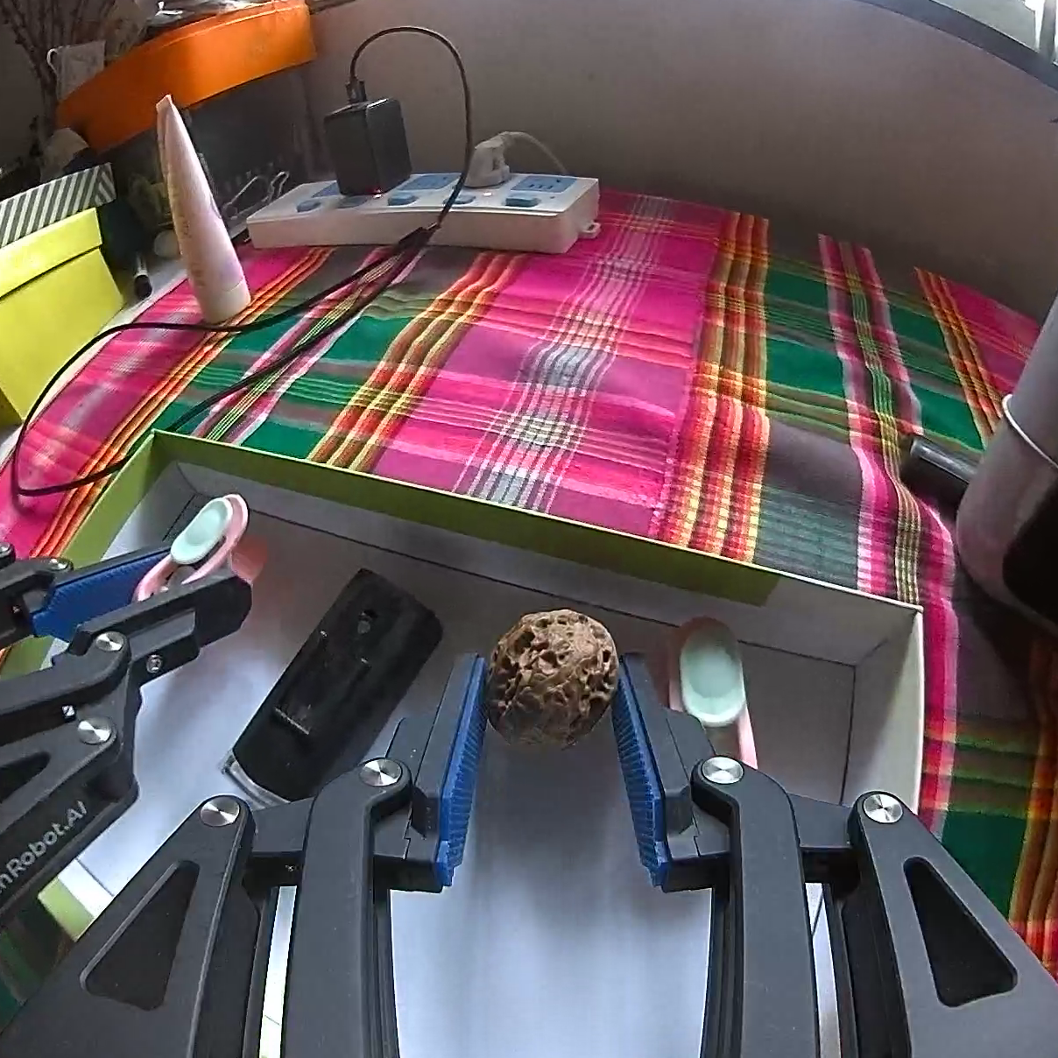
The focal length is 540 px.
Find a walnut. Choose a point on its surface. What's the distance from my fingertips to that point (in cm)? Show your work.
Where the fingertips would meet: at (548, 682), depth ~ 12.9 cm
Walnut: at (554, 672), depth ~ 10.4 cm
Forward = object depth - fingertip depth = 10.4 - 12.9 = -2.5 cm
Right of the fingertips ~ 0.1 cm
Down from the fingertips ~ -0.9 cm
Total distance = sqrt(forward**2 + right**2 + down**2) = sqrt((-2.5)**2 + 0.1**2 + (-0.9)**2) = 2.7 cm
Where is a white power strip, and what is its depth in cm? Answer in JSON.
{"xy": [530, 213], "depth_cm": 25.5}
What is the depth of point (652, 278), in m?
0.253
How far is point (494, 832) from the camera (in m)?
0.113
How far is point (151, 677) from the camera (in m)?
0.098
